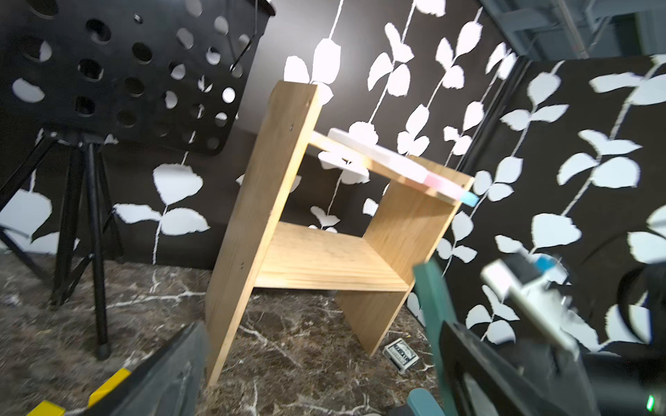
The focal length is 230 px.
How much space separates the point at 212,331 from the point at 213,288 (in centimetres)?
8.5

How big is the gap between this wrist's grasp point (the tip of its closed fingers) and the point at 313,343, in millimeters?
540

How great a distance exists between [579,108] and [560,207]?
27.9cm

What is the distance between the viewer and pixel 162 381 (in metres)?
0.06

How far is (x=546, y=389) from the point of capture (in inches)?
6.92

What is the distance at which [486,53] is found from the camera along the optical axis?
769 millimetres

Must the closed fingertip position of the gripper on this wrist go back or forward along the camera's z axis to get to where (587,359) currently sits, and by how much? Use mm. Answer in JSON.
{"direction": "forward", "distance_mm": 99}

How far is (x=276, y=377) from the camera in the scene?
1.484 feet

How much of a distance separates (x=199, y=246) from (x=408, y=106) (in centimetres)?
71.8

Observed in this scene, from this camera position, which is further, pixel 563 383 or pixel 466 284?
pixel 466 284

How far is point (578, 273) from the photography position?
24.06 inches

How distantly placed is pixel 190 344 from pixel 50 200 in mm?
646

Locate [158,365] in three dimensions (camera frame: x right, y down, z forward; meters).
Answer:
(-0.047, 0.042, 0.064)

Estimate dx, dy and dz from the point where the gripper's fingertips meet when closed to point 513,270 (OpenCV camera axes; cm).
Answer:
(19.2, 1.6, 14.4)

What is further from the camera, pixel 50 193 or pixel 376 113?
pixel 376 113

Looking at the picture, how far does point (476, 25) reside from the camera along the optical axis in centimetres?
71.1

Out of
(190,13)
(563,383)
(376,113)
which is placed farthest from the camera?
(376,113)

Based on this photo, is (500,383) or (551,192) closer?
(500,383)

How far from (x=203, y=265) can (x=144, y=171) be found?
0.27 m

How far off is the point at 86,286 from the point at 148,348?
0.18 m

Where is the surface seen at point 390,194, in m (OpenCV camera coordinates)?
(0.176, -0.020, 0.655)

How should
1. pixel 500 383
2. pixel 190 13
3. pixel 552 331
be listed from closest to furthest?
1. pixel 500 383
2. pixel 552 331
3. pixel 190 13

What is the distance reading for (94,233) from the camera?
13.05 inches

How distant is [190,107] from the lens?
15.03 inches

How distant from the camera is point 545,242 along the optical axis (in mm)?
678

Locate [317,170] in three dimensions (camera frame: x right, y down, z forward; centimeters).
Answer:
(-2.8, -8.8, 68.7)

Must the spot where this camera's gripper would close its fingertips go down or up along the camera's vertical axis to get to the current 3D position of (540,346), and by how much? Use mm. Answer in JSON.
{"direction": "down", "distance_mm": 60}
